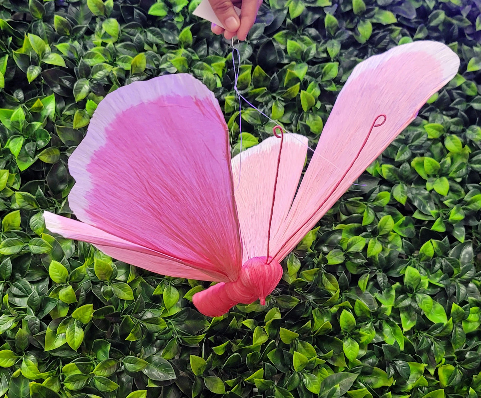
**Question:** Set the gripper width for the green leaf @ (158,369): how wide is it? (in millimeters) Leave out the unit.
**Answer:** 25

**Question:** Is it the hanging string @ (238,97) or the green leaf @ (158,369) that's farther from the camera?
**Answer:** hanging string

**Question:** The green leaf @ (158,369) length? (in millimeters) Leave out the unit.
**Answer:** 36

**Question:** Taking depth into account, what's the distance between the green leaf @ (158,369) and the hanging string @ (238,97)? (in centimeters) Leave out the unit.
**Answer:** 32.7

